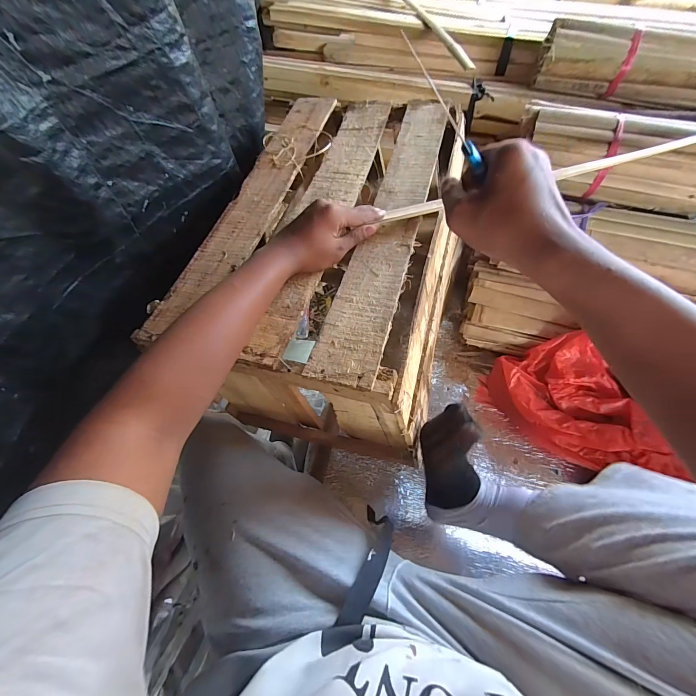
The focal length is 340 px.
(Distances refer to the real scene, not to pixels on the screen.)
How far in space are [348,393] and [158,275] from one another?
469 millimetres

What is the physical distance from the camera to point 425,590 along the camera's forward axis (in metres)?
0.397

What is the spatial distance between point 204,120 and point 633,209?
2.677ft

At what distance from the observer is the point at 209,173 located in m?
0.614

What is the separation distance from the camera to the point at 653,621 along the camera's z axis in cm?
31.1

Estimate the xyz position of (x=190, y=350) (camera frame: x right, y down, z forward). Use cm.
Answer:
(-14.4, 0.2, 31.1)

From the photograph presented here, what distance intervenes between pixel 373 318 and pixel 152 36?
491mm

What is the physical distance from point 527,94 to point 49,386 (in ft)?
3.985

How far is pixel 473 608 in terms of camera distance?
1.219ft

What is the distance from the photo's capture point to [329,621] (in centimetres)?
37.4

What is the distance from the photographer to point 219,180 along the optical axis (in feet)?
2.081

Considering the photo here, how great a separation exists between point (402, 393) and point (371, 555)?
0.726 ft

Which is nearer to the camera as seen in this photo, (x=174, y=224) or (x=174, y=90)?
(x=174, y=90)

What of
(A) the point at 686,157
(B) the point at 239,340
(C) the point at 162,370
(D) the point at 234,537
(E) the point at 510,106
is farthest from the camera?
(E) the point at 510,106

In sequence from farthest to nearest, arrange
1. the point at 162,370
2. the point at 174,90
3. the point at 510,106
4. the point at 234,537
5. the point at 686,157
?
the point at 510,106 → the point at 686,157 → the point at 174,90 → the point at 234,537 → the point at 162,370

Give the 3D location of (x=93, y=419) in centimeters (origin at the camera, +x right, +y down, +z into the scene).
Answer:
(-19.0, 5.4, 25.5)

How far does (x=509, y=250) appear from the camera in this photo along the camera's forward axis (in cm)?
25.0

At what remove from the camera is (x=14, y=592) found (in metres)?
0.173

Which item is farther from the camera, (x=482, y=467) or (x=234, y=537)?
(x=482, y=467)

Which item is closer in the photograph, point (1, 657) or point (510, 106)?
point (1, 657)

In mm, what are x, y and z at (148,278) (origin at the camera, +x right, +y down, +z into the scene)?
(-360, -127, 616)

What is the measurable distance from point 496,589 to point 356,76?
1136 mm

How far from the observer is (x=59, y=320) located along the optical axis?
1.640ft
